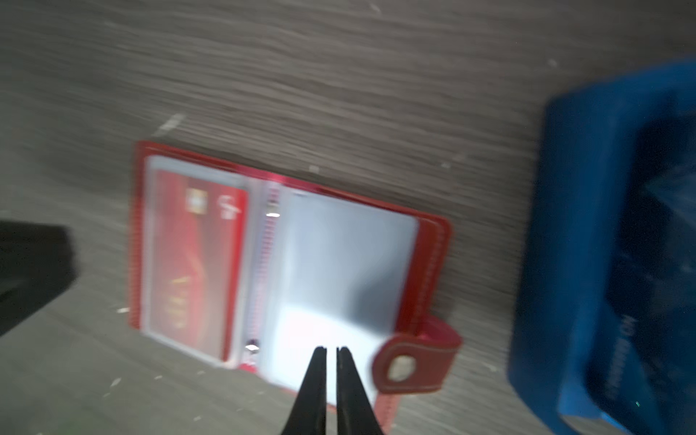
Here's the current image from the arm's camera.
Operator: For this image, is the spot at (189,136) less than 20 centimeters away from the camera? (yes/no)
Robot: Yes
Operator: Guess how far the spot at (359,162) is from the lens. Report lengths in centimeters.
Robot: Around 10.5 centimeters.
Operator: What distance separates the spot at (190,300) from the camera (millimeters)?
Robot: Close to 123 millimeters.
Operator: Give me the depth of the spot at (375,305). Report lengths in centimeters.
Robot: 10.5 centimeters.
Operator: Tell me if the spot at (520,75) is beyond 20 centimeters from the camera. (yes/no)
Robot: No
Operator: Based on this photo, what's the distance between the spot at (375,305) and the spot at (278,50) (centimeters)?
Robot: It's about 11.2 centimeters.
